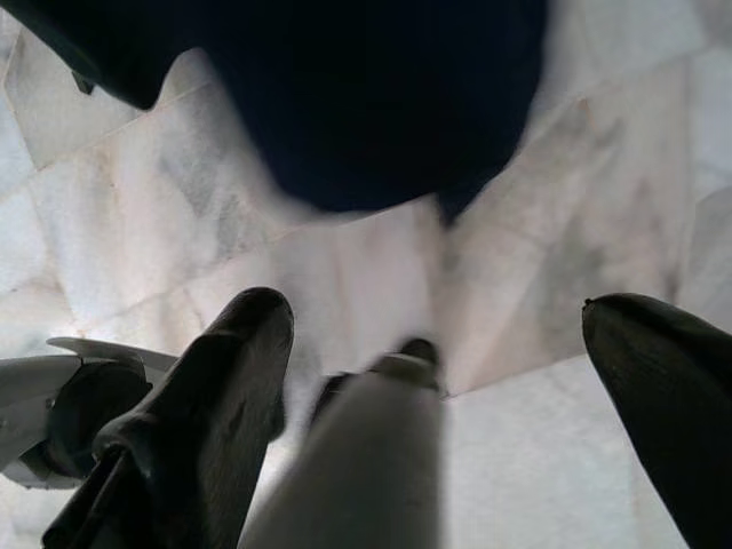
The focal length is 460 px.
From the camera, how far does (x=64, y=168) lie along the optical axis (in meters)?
0.765

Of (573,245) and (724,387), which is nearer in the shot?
(724,387)

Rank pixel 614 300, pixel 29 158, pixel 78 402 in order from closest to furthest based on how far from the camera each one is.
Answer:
pixel 614 300 < pixel 78 402 < pixel 29 158

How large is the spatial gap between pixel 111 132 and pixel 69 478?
1.898ft

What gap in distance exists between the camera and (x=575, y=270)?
24.48 inches

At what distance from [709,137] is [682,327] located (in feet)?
2.227

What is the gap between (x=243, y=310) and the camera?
0.089 meters

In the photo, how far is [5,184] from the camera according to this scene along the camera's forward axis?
789 millimetres

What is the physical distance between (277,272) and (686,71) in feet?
2.036

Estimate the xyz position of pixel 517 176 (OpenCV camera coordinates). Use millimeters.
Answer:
(209, -125, 632)

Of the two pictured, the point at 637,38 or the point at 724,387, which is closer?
the point at 724,387

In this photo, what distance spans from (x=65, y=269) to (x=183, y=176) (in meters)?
0.263

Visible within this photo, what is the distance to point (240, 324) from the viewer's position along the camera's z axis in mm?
82

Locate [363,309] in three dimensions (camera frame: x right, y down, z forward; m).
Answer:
(-0.004, 0.060, 0.665)

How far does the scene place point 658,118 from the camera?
607 mm

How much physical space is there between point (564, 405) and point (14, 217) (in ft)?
3.045

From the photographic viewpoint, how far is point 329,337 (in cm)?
67.4

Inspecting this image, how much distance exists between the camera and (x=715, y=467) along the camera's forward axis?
67 millimetres

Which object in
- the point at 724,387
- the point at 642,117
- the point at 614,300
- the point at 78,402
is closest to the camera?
the point at 724,387

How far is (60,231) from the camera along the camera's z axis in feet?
2.513

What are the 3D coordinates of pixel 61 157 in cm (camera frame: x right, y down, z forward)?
(-50.9, -18.5, 76.7)

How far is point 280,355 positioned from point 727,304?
696 millimetres

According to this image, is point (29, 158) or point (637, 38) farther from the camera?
point (29, 158)
